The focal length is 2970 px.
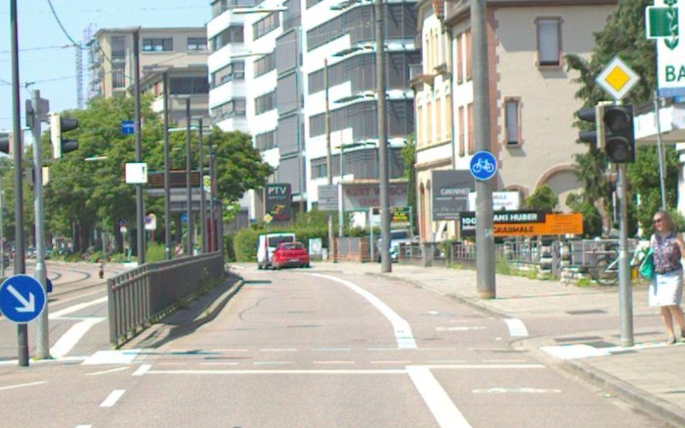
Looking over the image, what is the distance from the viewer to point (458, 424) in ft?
81.8

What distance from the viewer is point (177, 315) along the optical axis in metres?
46.4

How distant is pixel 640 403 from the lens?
28.1m

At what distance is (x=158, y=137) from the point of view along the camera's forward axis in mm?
46796

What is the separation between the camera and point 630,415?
2623 centimetres

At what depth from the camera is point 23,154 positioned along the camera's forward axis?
35.7m

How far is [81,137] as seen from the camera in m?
37.9

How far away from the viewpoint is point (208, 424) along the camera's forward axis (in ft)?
81.1

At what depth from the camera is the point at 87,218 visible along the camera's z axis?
119ft
